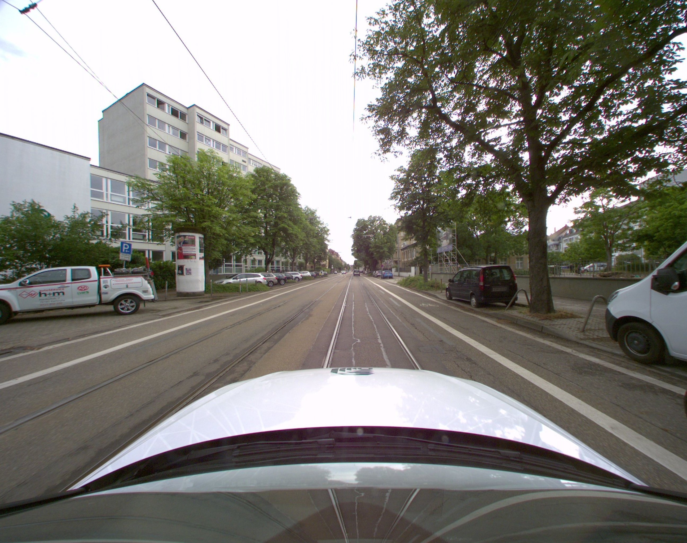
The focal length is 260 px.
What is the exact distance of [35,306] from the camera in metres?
8.26

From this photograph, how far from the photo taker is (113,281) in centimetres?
956

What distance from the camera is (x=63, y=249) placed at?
12112 mm

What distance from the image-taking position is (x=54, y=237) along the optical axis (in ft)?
40.7

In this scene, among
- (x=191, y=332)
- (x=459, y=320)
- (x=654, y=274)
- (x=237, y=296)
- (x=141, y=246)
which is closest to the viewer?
(x=654, y=274)

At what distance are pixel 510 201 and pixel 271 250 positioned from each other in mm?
27915

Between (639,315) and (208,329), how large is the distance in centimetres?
922

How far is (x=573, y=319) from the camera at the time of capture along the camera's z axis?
7142mm

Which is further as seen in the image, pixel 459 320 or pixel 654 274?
pixel 459 320

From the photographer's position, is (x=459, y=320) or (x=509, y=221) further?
(x=509, y=221)

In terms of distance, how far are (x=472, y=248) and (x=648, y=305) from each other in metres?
42.1

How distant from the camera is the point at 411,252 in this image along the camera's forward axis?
69.5 m

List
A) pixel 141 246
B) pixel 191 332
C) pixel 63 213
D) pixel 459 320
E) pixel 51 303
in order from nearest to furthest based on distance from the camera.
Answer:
1. pixel 191 332
2. pixel 459 320
3. pixel 51 303
4. pixel 63 213
5. pixel 141 246

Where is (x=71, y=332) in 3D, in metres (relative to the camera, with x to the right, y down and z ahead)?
(-7.46, 1.67, 6.92)

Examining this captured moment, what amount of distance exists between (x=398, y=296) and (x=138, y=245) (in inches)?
1144

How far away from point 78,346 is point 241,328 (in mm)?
3322

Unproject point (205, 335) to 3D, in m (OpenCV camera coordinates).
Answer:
(-3.50, 1.59, 6.29)

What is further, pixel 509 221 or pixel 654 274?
pixel 509 221

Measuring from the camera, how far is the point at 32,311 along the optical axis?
8.25m

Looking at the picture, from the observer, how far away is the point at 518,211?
1033 cm

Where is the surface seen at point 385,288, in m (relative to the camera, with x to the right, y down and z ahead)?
(3.23, 1.55, 22.44)

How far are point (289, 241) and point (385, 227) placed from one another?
40993 mm

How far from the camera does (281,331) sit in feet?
22.1
